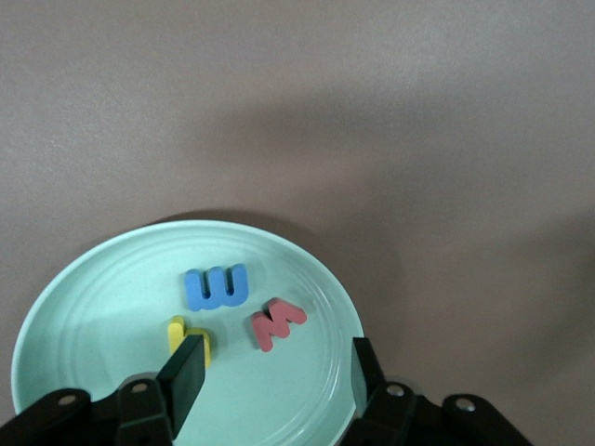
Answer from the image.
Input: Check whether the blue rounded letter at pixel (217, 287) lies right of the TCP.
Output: No
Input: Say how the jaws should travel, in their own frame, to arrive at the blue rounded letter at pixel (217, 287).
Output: Left by 3.9 centimetres; up by 2.2 centimetres; forward by 5.1 centimetres
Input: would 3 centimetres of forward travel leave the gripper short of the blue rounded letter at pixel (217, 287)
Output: Yes
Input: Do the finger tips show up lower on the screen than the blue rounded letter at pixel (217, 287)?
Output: Yes
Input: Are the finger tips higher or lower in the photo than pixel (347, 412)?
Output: Higher
